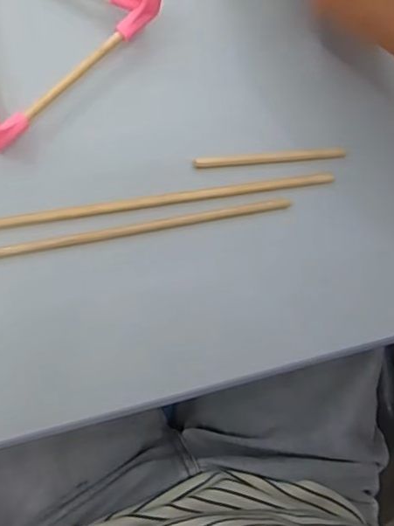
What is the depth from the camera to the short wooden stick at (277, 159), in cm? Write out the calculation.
Edges: (192, 164), (345, 151)
Real size across the view ≈ 8.3 cm
Size in the image = √((345 − 192)² + (164 − 151)²) = 154 px
Focal length ≈ 530 px
Depth = focal length × real size ÷ size in the image = 530 × 8.3 ÷ 154 = 28.6 cm
